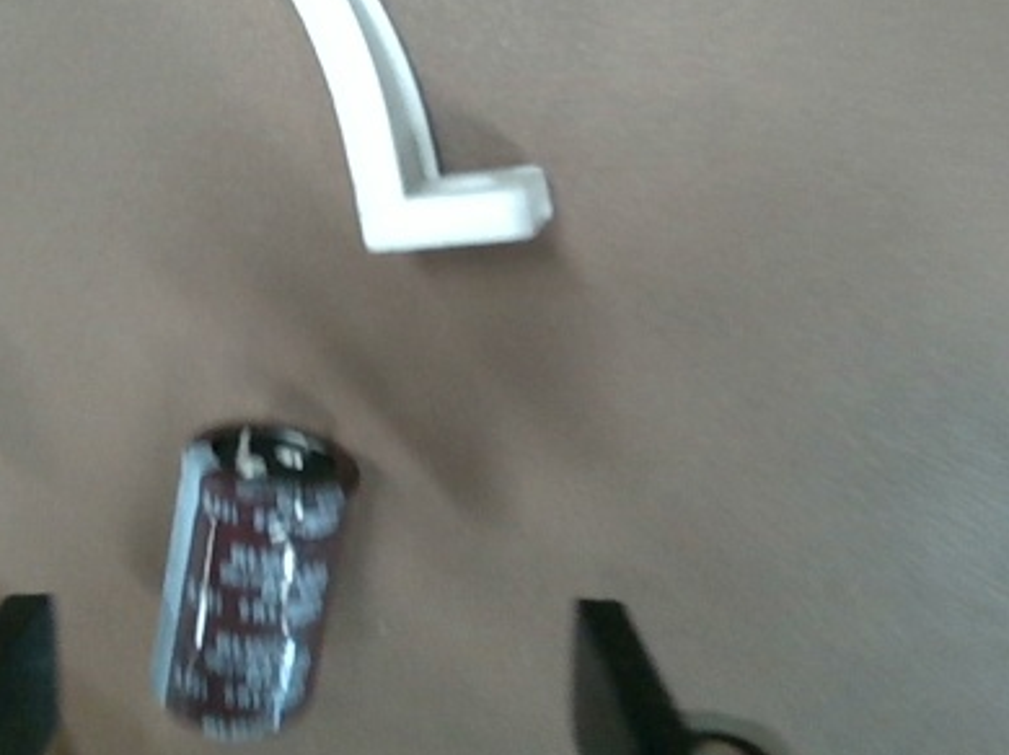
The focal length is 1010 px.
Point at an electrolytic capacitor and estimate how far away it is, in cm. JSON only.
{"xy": [267, 492], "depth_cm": 16.5}
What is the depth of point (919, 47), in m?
0.157
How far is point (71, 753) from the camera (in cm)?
20.9
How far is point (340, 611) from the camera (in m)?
0.193
